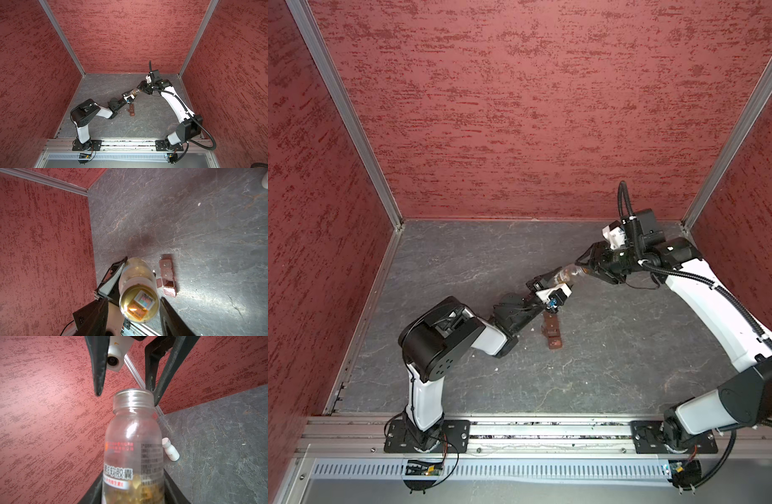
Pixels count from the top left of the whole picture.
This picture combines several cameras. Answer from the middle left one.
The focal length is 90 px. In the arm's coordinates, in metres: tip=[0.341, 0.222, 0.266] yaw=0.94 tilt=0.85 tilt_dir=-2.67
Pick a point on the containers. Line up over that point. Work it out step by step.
Containers: at (167, 278)
Spot straight below the gripper: (131, 303)
Offset right in the picture: about -0.064 m (measured parallel to the ground, though from here the point appears right of the landing spot)
Offset up in the picture: about -0.064 m (measured parallel to the ground, though from here the point appears above the landing spot)
Picture right, in the arm's axes = (cos(yaw), sin(yaw)) = (cos(0.94), sin(0.94)) = (0.590, 0.808)
Picture up, in the arm's axes = (-sin(yaw), cos(yaw)) = (-0.808, 0.590)
Move = offset right * picture right + offset up * picture up = -0.064 * (0.590, 0.808) + (-0.064) * (-0.808, 0.590) = (0.014, -0.089) m
Target = tip + move = (0.341, 0.222) + (0.014, -0.089) = (0.355, 0.133) m
Distance to move = sqrt(0.014^2 + (-0.089)^2) = 0.090 m
Lined up before the move (within 0.02 m)? 0.090 >= 0.02, so no
